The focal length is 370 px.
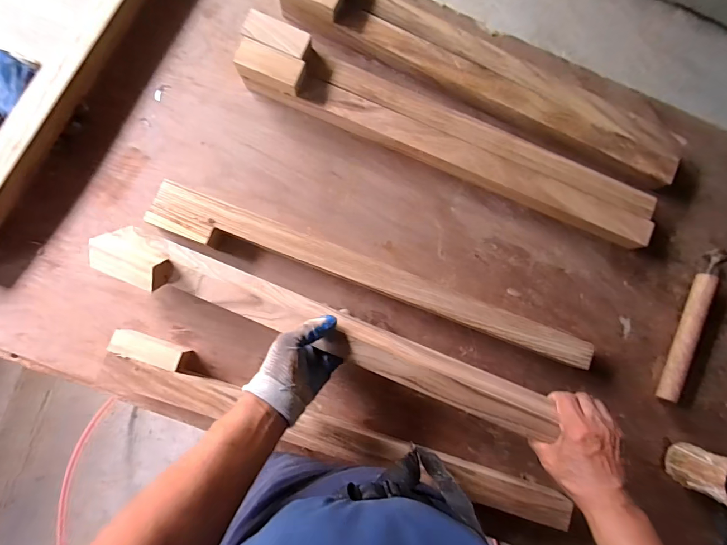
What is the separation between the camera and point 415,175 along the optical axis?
656 millimetres

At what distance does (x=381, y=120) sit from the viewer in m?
0.62

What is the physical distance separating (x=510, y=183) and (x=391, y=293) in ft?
0.92

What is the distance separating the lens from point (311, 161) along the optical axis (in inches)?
25.49

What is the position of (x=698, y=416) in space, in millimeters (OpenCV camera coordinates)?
(609, 262, 679)

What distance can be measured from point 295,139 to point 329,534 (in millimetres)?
576

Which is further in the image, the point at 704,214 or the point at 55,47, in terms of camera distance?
the point at 704,214

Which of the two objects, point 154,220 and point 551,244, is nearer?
point 154,220

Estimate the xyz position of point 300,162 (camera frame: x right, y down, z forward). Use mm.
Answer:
(-110, -190, 646)

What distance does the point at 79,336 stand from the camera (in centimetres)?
58.4

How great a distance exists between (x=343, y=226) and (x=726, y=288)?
0.76 meters

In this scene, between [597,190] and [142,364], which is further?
[597,190]

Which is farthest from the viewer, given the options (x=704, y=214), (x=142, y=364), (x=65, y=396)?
(x=65, y=396)

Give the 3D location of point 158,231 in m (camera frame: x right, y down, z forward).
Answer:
(-0.333, -0.067, 0.608)

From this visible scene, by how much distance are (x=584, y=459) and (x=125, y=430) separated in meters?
1.48

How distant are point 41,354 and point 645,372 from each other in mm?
1015

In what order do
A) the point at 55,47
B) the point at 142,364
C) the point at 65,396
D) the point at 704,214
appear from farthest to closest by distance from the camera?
the point at 65,396 → the point at 704,214 → the point at 55,47 → the point at 142,364

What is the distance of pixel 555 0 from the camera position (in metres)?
1.75

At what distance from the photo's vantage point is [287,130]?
2.144 feet

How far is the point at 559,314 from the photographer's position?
2.201 feet

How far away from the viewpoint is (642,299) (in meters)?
0.67

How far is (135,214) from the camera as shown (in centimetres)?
61.9

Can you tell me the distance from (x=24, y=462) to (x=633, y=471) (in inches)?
73.44
